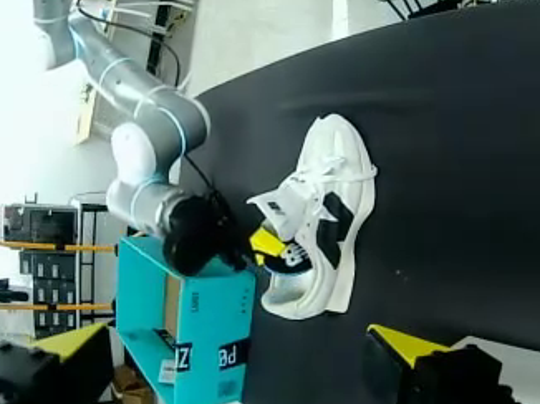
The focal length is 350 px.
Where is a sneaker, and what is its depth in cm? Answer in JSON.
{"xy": [318, 207], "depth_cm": 42.9}
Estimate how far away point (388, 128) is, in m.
0.432
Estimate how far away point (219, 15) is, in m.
2.418
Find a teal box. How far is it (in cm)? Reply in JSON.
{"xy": [189, 323], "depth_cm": 57.8}
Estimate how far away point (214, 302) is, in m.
0.603
